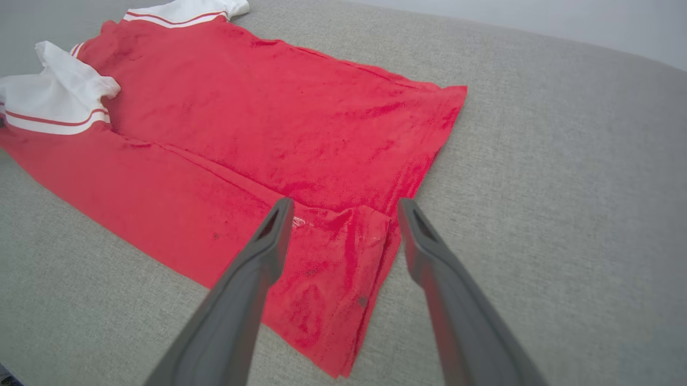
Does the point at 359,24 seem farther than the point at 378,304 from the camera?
Yes

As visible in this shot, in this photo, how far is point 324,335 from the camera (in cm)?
15.9

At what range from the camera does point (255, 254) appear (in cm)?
7.7

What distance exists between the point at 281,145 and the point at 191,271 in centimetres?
11.8

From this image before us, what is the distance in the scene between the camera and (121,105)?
26.3 cm

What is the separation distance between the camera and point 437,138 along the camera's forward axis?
0.690ft

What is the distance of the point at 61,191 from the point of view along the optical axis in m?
0.226

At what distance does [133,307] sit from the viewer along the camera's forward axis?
0.602 ft

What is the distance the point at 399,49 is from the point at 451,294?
0.276 metres

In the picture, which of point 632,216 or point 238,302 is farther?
point 632,216

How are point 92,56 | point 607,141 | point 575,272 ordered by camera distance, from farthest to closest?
point 92,56, point 607,141, point 575,272

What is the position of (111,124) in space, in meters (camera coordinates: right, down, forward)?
(-0.225, -0.063, 0.251)

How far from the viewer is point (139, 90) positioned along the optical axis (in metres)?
0.270

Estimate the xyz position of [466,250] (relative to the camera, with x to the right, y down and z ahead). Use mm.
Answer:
(85, 42, 177)

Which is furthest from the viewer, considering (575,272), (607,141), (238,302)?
(607,141)

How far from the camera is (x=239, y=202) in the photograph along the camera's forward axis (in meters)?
0.198

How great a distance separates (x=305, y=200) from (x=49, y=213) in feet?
0.766

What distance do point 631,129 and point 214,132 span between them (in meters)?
0.369

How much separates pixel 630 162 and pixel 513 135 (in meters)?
0.096

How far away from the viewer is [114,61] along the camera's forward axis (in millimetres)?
295

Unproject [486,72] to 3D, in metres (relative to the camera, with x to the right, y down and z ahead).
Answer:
(0.143, -0.115, 0.253)

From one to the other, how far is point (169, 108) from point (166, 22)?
0.155 metres

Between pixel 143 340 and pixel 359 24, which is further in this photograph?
pixel 359 24
